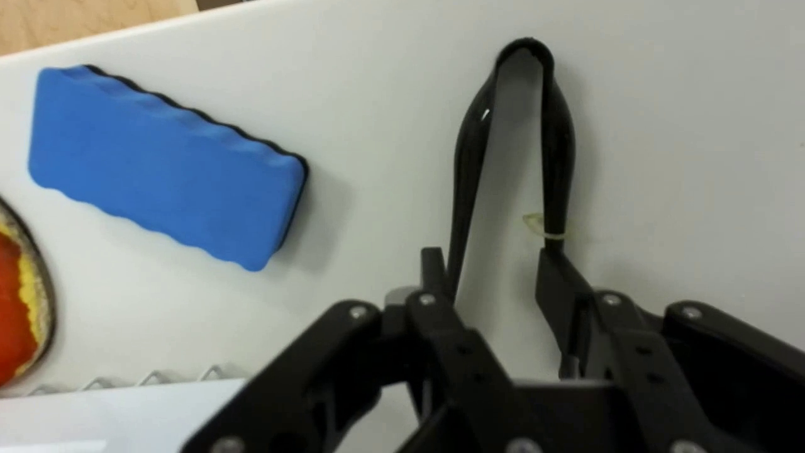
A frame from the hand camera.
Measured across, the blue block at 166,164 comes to 5 cm.
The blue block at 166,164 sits 19 cm from the camera.
